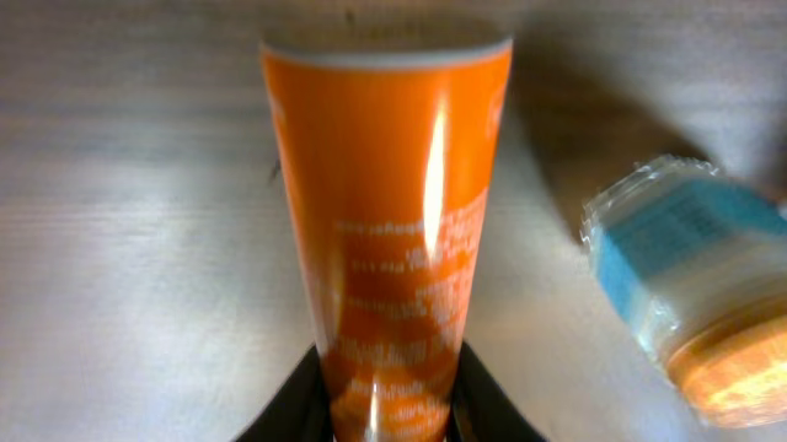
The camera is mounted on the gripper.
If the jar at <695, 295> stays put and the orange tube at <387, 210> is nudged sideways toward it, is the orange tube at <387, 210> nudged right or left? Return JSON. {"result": "right"}
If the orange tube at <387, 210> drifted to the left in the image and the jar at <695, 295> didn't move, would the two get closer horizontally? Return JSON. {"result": "no"}
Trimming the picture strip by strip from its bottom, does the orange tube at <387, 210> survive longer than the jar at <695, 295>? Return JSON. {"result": "yes"}
